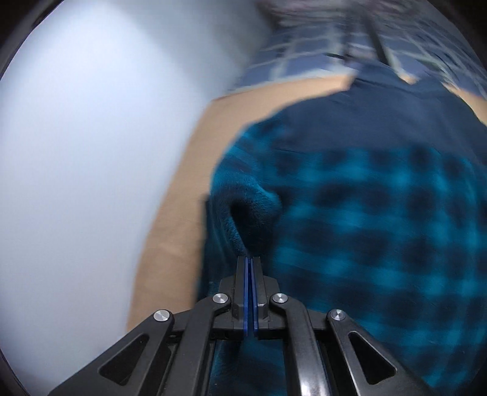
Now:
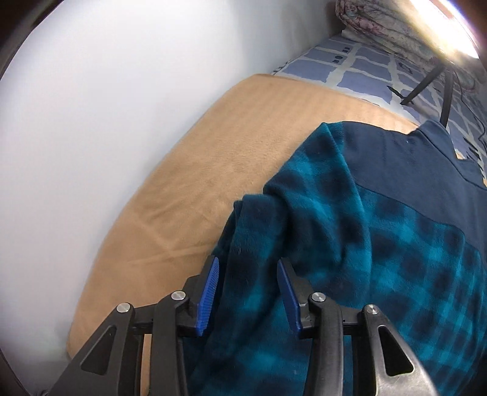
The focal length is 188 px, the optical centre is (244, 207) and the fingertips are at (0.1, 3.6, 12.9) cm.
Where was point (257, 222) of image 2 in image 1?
[214, 217]
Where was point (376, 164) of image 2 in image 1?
[318, 128]
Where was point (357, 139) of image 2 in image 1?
[293, 117]
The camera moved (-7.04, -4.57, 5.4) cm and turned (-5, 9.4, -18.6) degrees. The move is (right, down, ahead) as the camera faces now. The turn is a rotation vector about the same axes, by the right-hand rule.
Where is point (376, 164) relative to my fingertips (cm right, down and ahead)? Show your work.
In image 1: (318, 128)
Lens distortion: too large to triangulate
Depth ≈ 19.8 cm
Right of the camera ≈ 17.5 cm
Down from the camera ≈ -5.7 cm
From the fingertips = (right, down, depth) - fingertips = (17.5, -5.7, 19.8) - (0.1, 3.6, 12.9) = (17.4, -9.3, 6.9) cm
Is that point where the fingertips would close? no
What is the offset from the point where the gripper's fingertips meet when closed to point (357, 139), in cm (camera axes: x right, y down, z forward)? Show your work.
In image 1: (293, 117)
Lens distortion: too large to triangulate
Depth ≈ 21.8 cm
Right of the camera ≈ 16.0 cm
Down from the camera ≈ -9.7 cm
From the fingertips = (right, down, depth) - fingertips = (16.0, -9.7, 21.8) - (0.1, 3.6, 12.9) = (15.9, -13.3, 8.9) cm
Is that point where the fingertips would close? no
